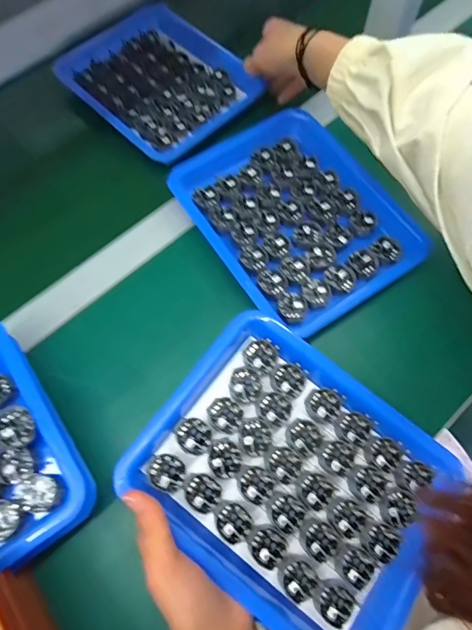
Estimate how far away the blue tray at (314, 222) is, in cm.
40.9
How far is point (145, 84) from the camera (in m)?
0.491
